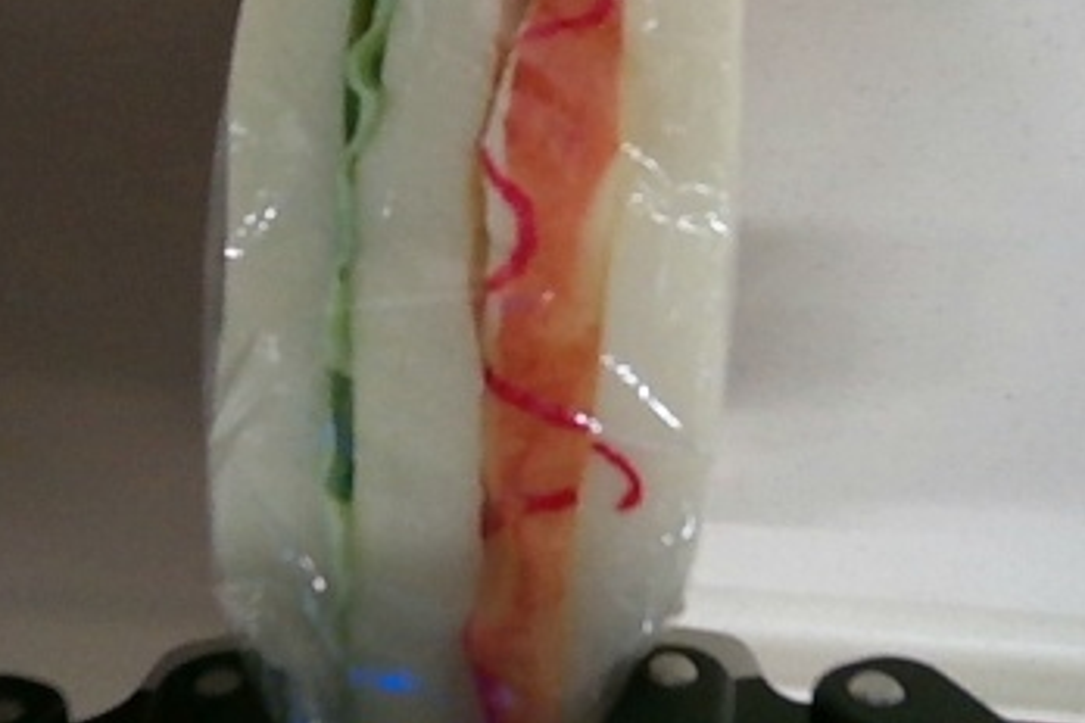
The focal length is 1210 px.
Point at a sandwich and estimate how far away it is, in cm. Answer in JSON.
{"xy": [475, 169], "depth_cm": 11.3}
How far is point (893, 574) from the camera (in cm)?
23.3
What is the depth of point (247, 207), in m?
0.113
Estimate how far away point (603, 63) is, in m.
0.115
